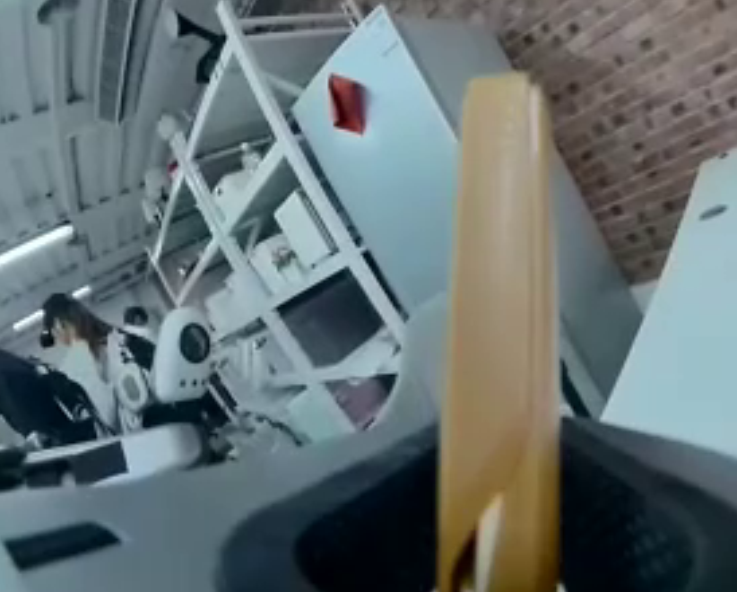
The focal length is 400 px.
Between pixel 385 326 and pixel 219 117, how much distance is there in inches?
49.98

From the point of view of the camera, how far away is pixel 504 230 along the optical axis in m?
0.092

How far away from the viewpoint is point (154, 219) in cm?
331.0

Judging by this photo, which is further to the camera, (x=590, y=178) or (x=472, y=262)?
(x=590, y=178)

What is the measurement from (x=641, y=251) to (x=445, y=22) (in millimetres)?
1082

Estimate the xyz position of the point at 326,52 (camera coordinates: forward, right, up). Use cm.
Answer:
(172.0, -24.8, 109.0)

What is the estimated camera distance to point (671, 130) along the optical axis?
991mm

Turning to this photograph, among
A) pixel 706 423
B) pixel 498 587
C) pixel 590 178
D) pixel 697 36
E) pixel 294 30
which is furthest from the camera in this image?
pixel 294 30

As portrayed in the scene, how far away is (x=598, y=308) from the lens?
44.76 inches

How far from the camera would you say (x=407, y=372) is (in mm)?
1168

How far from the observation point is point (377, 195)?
1215mm

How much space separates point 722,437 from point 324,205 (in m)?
1.274

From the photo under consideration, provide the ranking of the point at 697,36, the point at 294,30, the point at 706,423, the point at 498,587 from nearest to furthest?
the point at 498,587
the point at 706,423
the point at 697,36
the point at 294,30

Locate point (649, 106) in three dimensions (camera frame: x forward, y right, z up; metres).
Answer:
(1.006, 0.887, 0.609)

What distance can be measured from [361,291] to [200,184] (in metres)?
1.017

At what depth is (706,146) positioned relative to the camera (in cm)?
93.1

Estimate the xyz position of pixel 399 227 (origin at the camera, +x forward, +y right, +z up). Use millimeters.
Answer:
(1219, 87, 202)

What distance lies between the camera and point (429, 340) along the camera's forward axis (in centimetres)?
116.9

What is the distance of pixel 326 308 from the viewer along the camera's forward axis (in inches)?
90.80

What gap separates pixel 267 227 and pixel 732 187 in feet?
6.949

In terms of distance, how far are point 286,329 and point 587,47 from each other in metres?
1.905

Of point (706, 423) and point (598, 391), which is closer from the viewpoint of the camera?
point (706, 423)

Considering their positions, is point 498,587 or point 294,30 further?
point 294,30
